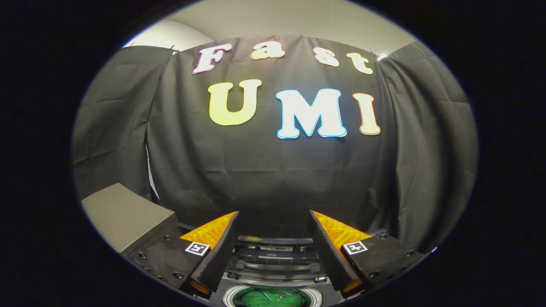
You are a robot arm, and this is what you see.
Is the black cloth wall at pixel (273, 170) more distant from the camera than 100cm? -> No.
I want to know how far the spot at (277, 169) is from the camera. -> Approx. 71.5cm.
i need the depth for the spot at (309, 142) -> Approx. 68.7cm.
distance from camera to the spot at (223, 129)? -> Approx. 72.5cm.
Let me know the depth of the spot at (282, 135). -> Approx. 69.9cm.
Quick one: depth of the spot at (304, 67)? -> Approx. 65.4cm.
